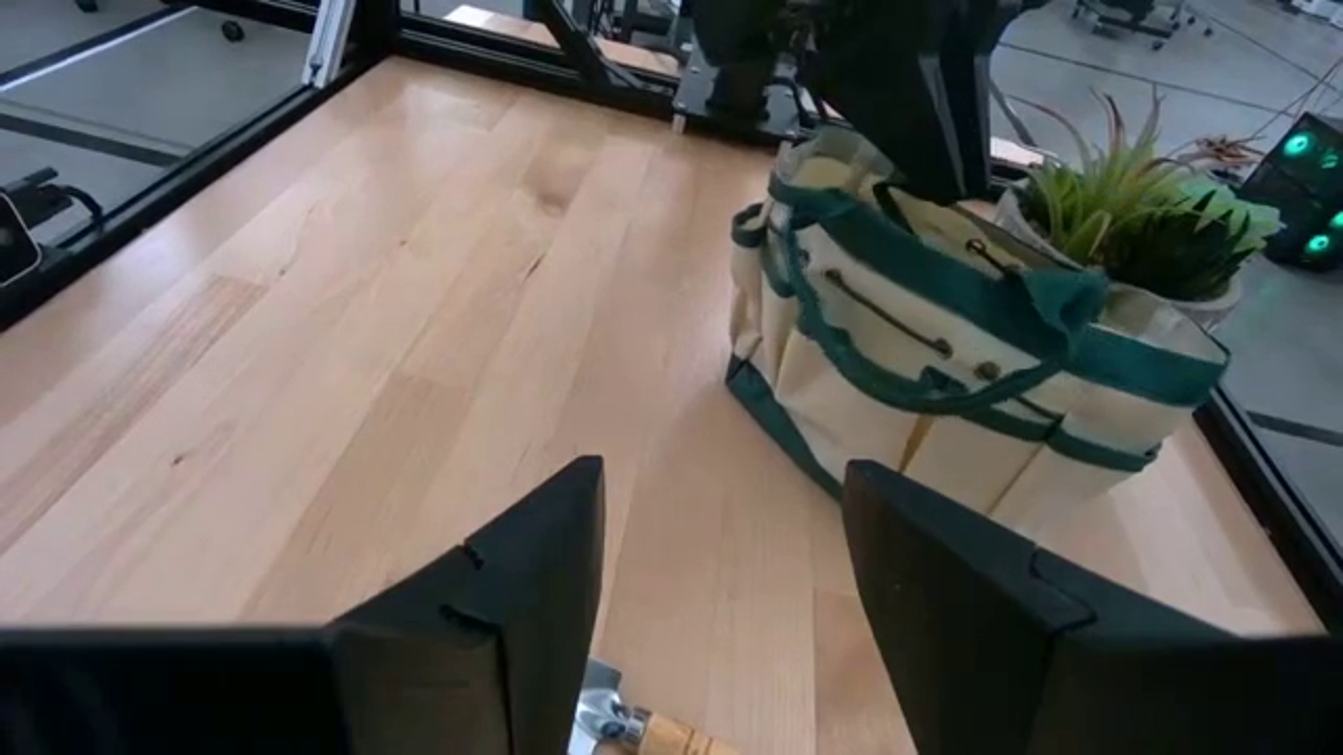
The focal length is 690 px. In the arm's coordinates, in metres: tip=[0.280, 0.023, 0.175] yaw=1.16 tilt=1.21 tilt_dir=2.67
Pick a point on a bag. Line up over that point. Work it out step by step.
Bag: pixel (949, 357)
Going straight down, the gripper lands: below the picture
Gap right in the picture ≈ 0.114 m
Gap up in the picture ≈ 0.140 m
Picture right, in the arm's axes = (cos(yaw), sin(yaw)) = (cos(1.16), sin(1.16)) = (0.399, 0.917)
Picture up, in the arm's axes = (-sin(yaw), cos(yaw)) = (-0.917, 0.399)
Move = gap right × picture right + gap up × picture up = 0.114 × (0.399, 0.917) + 0.140 × (-0.917, 0.399) = (-0.083, 0.160) m
Target = tip + move = (0.280, 0.023) + (-0.083, 0.160) = (0.197, 0.183) m
Distance to move = √((-0.083)² + 0.160²) = 0.180 m
Already lined up (within 0.02 m)? 0.180 ≥ 0.02, so no
